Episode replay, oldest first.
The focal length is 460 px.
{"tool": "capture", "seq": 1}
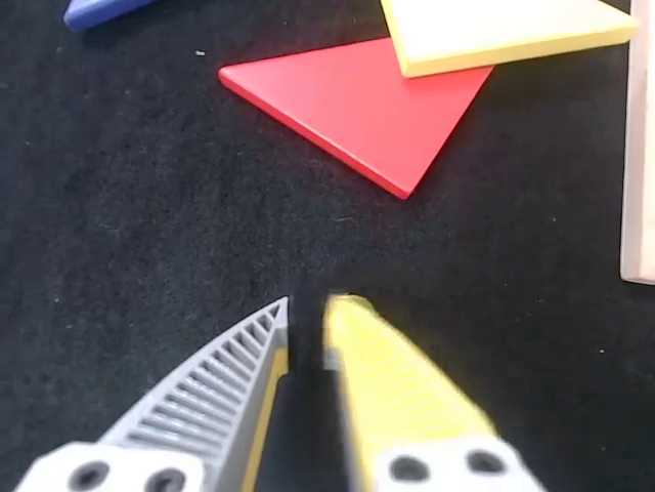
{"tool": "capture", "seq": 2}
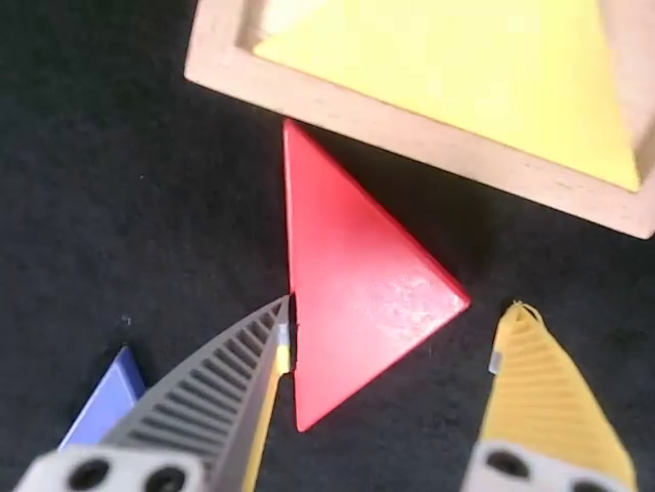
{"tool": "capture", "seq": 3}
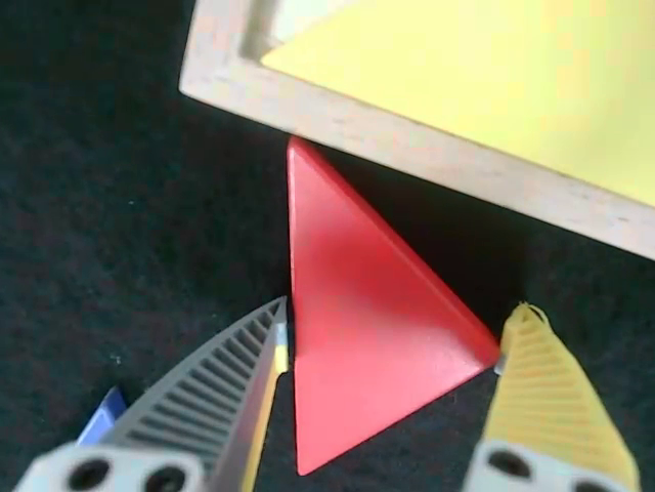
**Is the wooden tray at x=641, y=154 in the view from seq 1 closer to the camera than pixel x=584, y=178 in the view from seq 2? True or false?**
false

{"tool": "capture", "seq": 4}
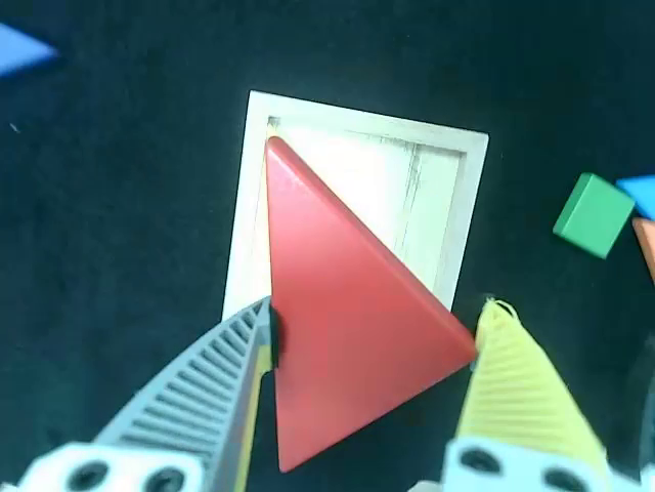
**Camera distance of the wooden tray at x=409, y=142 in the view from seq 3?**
approx. 8.9 centimetres

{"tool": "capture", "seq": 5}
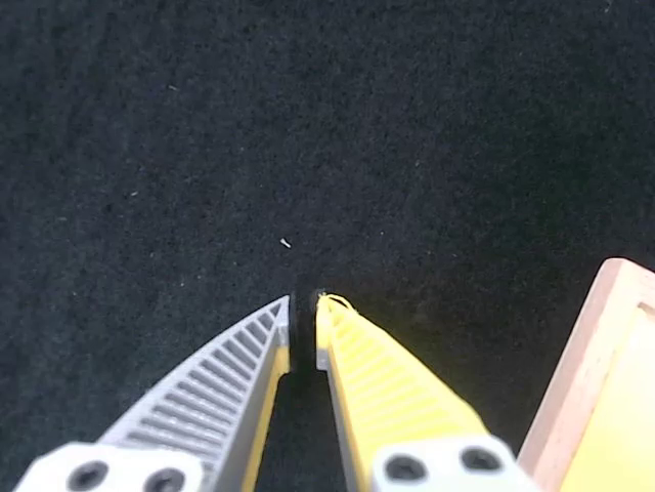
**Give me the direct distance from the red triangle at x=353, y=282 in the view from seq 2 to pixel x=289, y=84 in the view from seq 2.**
approx. 5.2 centimetres

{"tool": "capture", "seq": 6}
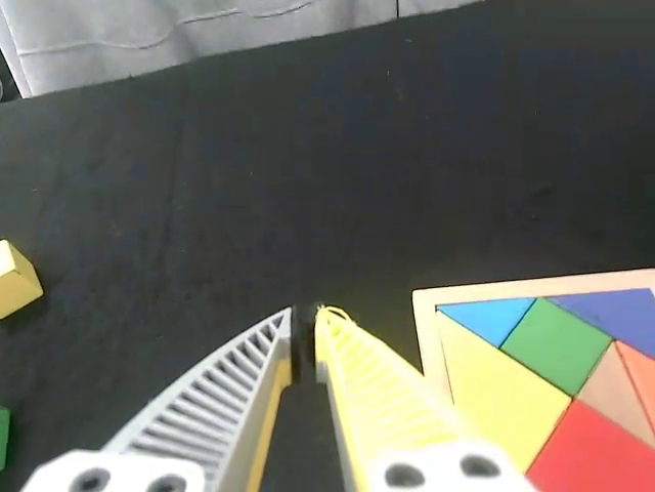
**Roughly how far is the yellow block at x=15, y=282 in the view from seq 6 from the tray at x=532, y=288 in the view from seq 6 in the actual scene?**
approx. 29.3 centimetres

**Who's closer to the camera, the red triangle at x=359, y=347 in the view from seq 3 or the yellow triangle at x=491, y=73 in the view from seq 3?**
the yellow triangle

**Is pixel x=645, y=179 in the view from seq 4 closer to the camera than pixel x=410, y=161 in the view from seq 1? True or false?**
false

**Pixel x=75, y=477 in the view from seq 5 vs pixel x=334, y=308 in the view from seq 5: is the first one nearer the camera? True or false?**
true

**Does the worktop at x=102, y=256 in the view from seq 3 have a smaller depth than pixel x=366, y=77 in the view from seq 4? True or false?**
true

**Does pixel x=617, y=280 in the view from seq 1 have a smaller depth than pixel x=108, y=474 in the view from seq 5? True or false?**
false

